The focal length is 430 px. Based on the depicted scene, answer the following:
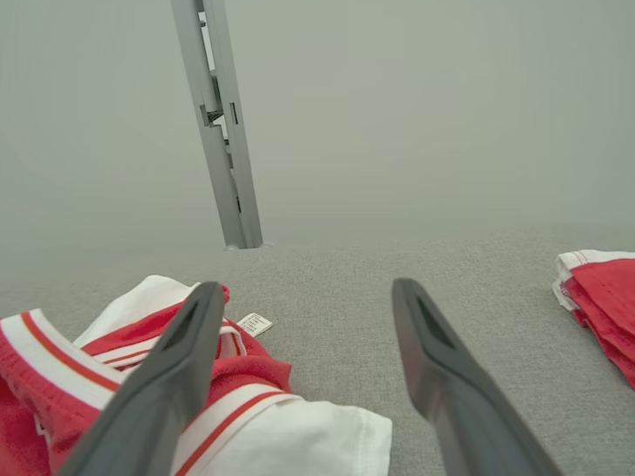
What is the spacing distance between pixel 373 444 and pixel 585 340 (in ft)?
0.62

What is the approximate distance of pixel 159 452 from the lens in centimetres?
6.6

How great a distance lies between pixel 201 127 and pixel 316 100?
20.6 centimetres

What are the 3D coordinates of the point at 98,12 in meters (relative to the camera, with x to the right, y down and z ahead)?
(-0.351, -0.362, 0.676)

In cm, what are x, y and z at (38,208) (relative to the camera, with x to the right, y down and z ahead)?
(-55.1, -6.0, 81.6)

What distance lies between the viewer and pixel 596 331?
0.30 metres

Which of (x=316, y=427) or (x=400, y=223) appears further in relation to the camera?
(x=400, y=223)

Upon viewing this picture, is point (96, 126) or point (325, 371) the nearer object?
point (325, 371)

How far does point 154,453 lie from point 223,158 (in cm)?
74.4

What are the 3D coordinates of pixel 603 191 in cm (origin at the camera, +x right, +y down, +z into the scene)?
(50.5, -8.2, 78.4)

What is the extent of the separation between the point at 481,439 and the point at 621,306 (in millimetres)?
298

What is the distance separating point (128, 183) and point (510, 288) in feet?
2.24

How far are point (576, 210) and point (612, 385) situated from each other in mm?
615

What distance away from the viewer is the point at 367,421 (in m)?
0.21

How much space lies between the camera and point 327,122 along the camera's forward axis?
0.74m

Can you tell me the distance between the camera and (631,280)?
31.4cm

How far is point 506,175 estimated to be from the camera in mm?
775

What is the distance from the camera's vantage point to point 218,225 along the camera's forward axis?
827mm

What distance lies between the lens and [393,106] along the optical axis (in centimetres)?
72.7

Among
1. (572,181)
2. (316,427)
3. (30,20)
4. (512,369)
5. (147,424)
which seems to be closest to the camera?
(147,424)

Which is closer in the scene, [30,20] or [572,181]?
[30,20]

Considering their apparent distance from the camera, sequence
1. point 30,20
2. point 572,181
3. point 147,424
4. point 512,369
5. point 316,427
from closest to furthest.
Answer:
1. point 147,424
2. point 316,427
3. point 512,369
4. point 30,20
5. point 572,181

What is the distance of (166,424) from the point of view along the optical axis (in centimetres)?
7.0
